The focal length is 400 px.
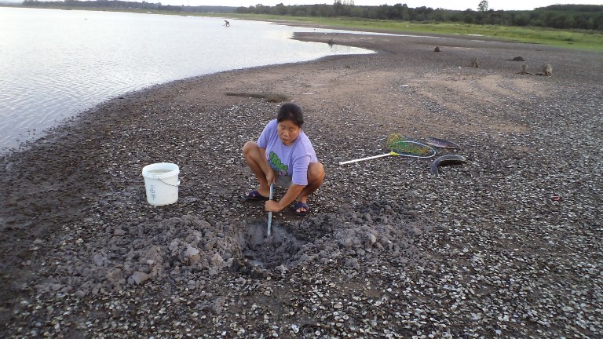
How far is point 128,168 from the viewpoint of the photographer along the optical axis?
6.91m

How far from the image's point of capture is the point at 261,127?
9.81m

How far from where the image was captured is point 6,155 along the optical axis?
25.0 feet

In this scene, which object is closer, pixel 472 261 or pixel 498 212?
pixel 472 261

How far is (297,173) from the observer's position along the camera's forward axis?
4.80 m

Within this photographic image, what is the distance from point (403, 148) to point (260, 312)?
5395mm

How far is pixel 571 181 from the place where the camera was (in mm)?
7000

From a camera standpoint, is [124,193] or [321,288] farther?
[124,193]

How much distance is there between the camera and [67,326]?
3406 mm

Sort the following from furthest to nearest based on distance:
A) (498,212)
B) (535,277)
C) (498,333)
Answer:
(498,212) → (535,277) → (498,333)

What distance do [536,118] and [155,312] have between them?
11.6 metres

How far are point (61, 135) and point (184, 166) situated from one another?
155 inches

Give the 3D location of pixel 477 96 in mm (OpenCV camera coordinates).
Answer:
(6324, -2605, 14312)

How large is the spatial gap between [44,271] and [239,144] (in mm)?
4777

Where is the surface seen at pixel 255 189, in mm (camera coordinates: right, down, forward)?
(-701, 305, 6086)

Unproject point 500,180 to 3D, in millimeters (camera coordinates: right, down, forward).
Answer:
(3483, 185, 6980)

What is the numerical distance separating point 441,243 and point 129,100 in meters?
11.1

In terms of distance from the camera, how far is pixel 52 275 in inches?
157

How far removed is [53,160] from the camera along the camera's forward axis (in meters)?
7.40

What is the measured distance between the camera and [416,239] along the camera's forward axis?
195 inches

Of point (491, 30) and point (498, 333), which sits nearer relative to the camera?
point (498, 333)

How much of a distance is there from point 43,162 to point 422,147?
7326 millimetres

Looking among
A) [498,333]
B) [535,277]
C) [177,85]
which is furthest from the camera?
[177,85]
